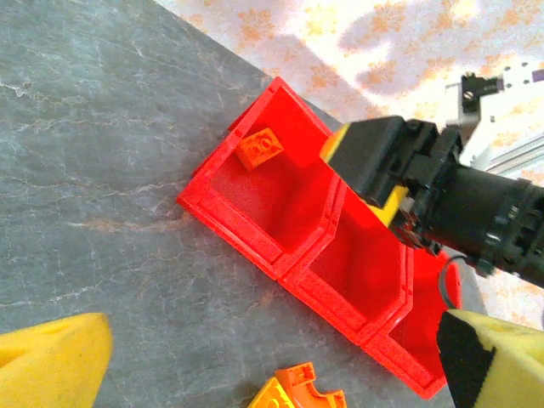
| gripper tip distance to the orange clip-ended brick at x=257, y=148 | 0.31 meters |
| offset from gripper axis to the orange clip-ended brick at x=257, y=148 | left by 0.02 meters, then down by 0.04 meters |
